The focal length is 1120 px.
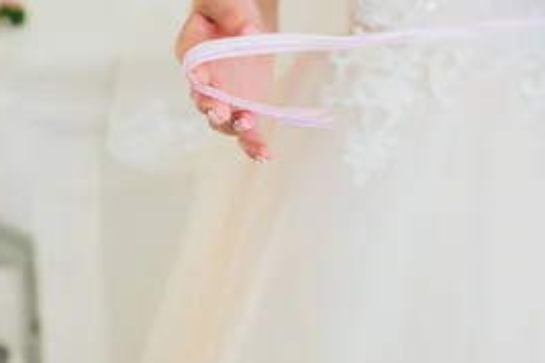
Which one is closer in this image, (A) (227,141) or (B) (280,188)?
(B) (280,188)

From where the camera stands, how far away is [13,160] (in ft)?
6.38

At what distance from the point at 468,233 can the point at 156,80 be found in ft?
2.17

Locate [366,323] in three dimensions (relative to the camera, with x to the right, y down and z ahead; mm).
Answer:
(78, 118, 929)

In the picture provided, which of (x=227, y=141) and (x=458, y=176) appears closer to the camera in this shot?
(x=458, y=176)

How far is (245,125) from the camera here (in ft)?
2.69

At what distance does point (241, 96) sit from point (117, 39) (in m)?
0.76

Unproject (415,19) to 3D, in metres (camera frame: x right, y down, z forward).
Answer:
(0.13, -0.14, 0.98)

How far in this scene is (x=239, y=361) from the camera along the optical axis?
996mm

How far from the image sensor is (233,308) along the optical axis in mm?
1052

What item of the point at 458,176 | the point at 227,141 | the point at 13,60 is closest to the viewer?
the point at 458,176

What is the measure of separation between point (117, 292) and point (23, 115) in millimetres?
292

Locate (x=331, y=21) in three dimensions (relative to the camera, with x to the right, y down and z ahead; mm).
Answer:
(72, -194, 1349)

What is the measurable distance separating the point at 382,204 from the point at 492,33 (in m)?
0.17

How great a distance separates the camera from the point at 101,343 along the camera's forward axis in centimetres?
166

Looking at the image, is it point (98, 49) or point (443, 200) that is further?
point (98, 49)

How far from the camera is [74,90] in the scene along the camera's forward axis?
5.14 ft

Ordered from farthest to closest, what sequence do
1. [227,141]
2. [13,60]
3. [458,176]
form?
[13,60] → [227,141] → [458,176]

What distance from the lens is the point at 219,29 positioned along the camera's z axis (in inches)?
35.4

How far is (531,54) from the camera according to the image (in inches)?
36.9

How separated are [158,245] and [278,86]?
25.8 inches

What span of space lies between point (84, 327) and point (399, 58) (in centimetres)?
85

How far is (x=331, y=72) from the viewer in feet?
3.37
